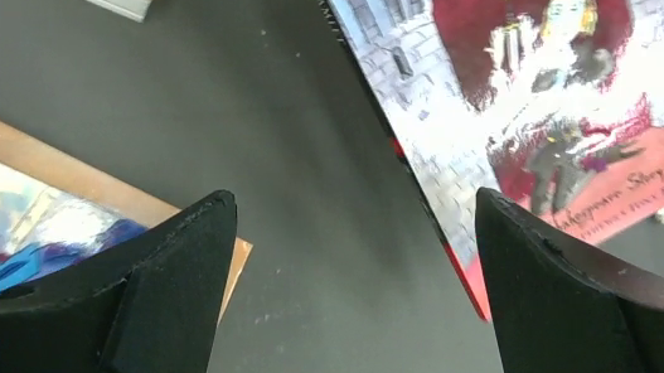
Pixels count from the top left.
TCP lateral offset to the red-covered book:
right by 6.7 centimeters
the red-covered book forward offset from fingertips along the approach axis:
5.0 centimeters
